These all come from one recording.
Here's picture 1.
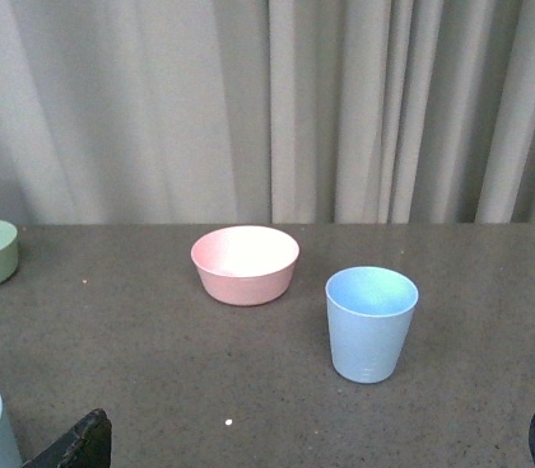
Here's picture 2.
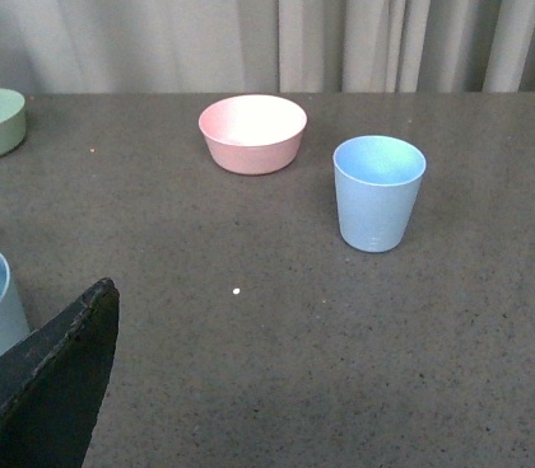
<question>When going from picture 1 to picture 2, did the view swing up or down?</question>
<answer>down</answer>
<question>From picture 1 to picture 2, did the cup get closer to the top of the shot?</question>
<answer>yes</answer>
